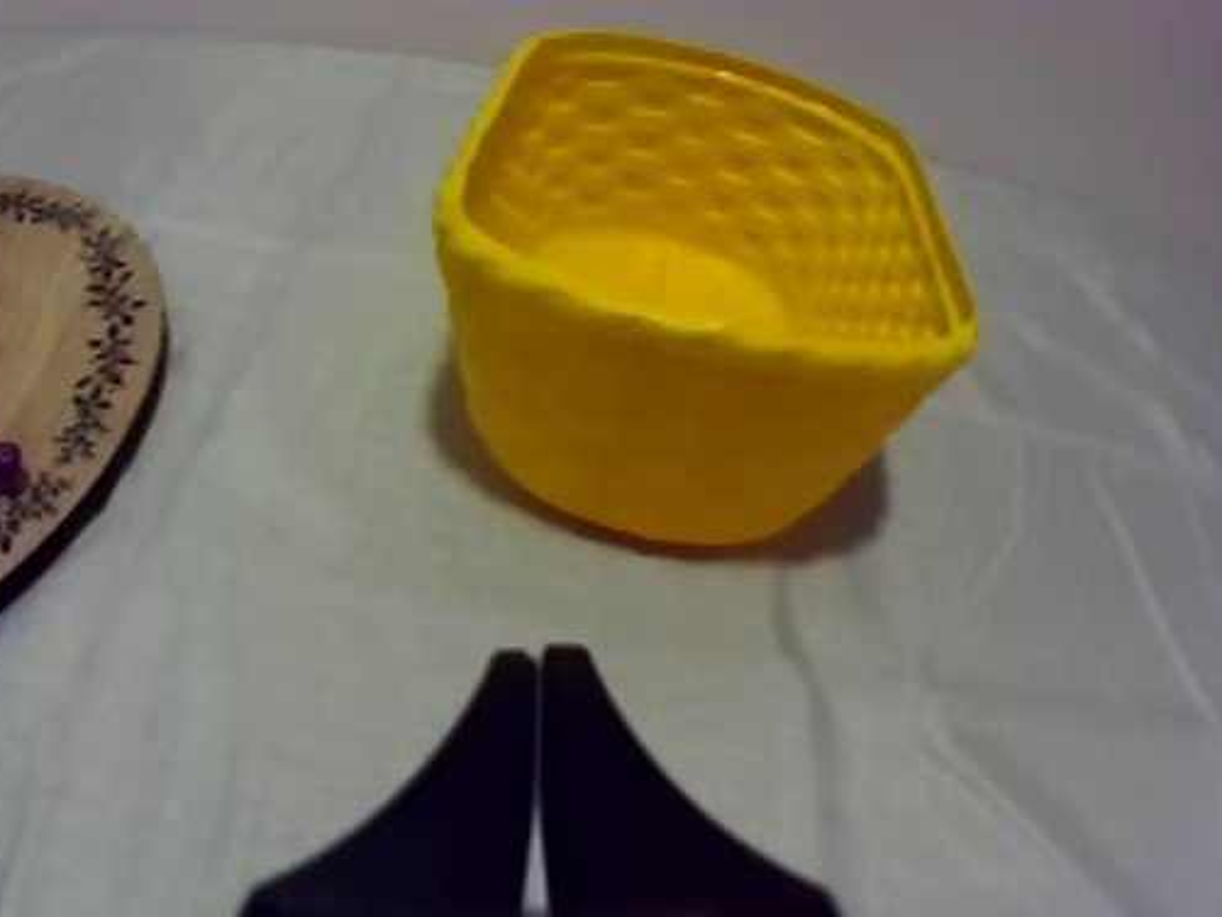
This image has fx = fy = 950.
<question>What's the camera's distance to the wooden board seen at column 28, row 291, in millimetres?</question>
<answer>359 mm</answer>
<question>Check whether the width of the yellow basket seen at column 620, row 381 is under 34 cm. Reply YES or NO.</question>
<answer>YES</answer>
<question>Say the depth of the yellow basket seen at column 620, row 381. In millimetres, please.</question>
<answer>272 mm</answer>
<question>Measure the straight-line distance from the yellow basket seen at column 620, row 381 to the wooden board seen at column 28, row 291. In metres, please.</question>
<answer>0.271 m</answer>
